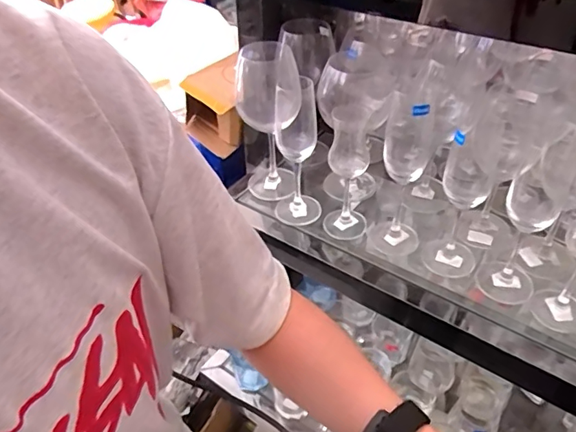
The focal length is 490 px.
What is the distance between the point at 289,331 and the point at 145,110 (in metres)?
0.227

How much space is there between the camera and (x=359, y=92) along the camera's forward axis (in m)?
0.698

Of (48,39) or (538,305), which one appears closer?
(48,39)

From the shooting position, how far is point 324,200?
2.483ft

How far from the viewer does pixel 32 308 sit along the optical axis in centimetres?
22.6

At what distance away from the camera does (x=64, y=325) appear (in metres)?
0.243

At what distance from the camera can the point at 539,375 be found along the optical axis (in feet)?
1.737

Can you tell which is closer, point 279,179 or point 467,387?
point 279,179

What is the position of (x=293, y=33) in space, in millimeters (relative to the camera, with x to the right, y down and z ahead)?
(8, -260, 691)

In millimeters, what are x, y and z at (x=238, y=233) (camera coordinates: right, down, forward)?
(-39, 14, 381)

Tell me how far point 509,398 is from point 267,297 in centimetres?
64.9

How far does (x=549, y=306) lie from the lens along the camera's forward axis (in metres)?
0.580

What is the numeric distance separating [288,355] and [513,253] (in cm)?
38.5

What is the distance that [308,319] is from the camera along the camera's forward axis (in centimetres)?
42.9

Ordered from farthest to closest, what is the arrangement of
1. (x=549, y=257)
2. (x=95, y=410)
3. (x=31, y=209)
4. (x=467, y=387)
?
(x=467, y=387), (x=549, y=257), (x=95, y=410), (x=31, y=209)

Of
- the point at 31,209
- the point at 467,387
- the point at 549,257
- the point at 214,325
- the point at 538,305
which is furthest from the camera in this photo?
the point at 467,387

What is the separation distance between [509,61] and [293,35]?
14.81 inches

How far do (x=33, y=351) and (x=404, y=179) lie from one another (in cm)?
46.6

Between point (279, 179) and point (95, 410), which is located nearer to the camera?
point (95, 410)

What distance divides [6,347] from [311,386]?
9.90 inches

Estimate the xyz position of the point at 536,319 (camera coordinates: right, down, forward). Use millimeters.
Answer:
(294, 123, 573)

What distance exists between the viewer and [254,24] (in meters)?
0.705

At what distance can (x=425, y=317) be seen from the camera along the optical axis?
1.954ft
